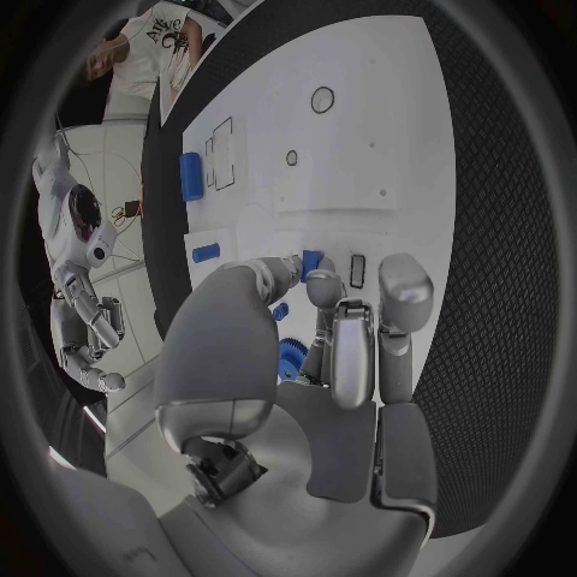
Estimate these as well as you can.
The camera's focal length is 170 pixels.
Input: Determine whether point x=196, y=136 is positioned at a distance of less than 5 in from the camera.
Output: No
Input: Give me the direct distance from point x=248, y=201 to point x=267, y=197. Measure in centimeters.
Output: 2.9 cm
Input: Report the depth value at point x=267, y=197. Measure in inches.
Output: 6.2 in
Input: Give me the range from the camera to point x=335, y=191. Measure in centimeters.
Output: 11.6 cm
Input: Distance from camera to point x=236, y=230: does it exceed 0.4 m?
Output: No
